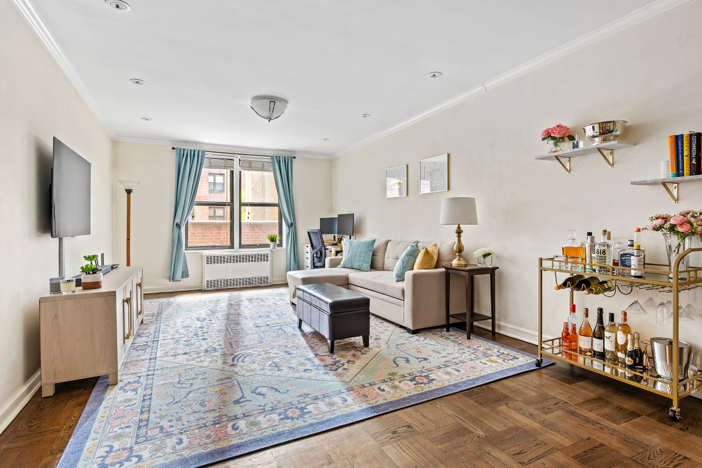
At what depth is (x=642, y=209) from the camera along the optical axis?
8.59ft

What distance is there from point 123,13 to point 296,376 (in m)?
2.73

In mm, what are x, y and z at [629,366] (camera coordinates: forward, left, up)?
(2450, -1762, -833)

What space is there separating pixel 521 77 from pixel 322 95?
201 cm

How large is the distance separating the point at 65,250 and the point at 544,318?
13.8 feet

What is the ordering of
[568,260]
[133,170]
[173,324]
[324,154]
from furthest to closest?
[324,154]
[133,170]
[173,324]
[568,260]

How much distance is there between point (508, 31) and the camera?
2.80 meters

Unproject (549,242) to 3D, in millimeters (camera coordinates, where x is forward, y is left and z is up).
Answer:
(3283, -1699, -71)

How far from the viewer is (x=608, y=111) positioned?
2.82 meters

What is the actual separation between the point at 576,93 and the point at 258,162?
535 centimetres

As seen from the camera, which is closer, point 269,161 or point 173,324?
point 173,324

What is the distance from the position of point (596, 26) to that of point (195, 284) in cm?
629

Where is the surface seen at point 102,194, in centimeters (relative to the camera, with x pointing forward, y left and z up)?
(504, 323, 51)

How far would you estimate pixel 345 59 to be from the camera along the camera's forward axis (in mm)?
3301

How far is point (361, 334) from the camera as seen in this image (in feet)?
11.3

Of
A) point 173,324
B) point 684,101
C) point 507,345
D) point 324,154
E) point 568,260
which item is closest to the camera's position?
point 684,101

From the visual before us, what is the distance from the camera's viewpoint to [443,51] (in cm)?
310

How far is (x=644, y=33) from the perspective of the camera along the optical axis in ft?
8.47

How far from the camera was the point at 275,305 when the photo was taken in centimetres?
525

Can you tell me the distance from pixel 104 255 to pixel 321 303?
3.25 metres

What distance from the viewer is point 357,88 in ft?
13.1

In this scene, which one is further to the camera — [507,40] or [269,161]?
[269,161]

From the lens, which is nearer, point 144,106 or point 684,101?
point 684,101
